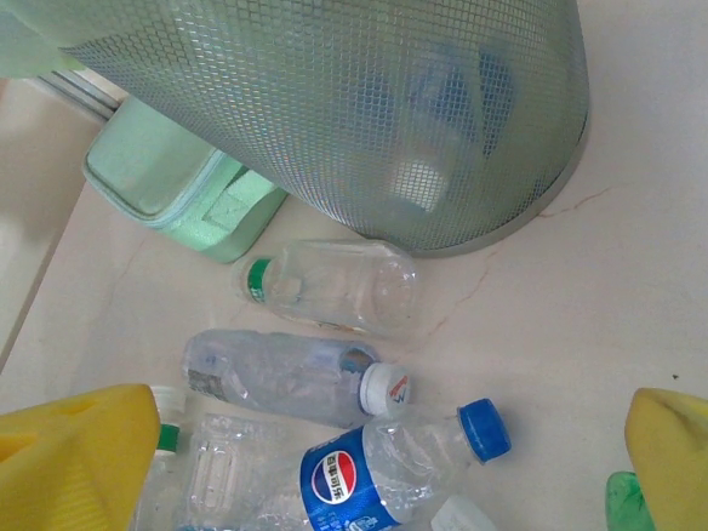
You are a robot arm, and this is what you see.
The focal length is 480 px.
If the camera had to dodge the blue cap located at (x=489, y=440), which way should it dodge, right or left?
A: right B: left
B
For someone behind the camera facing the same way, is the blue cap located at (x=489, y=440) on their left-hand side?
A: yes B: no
B
